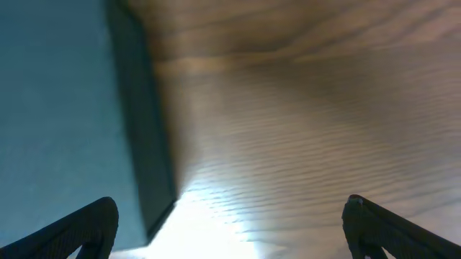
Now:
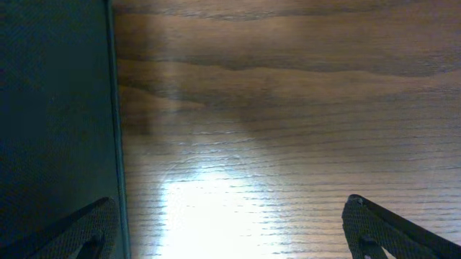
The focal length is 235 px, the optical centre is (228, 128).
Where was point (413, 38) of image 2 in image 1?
[260, 32]
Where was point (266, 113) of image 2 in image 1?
[186, 83]
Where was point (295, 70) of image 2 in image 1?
[199, 57]
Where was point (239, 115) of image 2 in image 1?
[171, 86]
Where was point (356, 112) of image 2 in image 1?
[236, 76]
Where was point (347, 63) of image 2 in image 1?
[227, 50]
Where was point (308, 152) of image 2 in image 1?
[213, 102]
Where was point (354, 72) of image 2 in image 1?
[231, 54]
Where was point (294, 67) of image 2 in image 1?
[198, 56]
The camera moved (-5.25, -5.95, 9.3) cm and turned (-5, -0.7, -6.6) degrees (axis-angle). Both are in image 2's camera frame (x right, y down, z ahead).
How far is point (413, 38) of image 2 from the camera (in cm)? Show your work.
Same point in image 1: (260, 32)
Lens distortion: small
Corrected for the turn = (260, 32) rotated by (5, 0.7, 6.6) degrees = (277, 12)
Shift in x = 277 - 413 = -136 px
Pixels from centre = 277 - 228 = 49 px
Depth = (focal length * move right - pixels from centre * move ahead) / shift = (235 * (-5.25) - 49 * 9.3) / (-136) = (-1233.75 - 455.7) / (-136) = -1689.45 / (-136) = 12.4 cm
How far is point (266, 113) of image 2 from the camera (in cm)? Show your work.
Same point in image 1: (186, 83)
Lens distortion: small
Corrected for the turn = (186, 83) rotated by (5, 0.7, 6.6) degrees = (195, 57)
Shift in x = 195 - 266 = -71 px
Pixels from centre = 195 - 228 = -33 px
Depth = (focal length * move right - pixels from centre * move ahead) / shift = (235 * (-5.25) - (-33) * 9.3) / (-71) = (-1233.75 - (-306.9)) / (-71) = -926.85 / (-71) = 13.1 cm
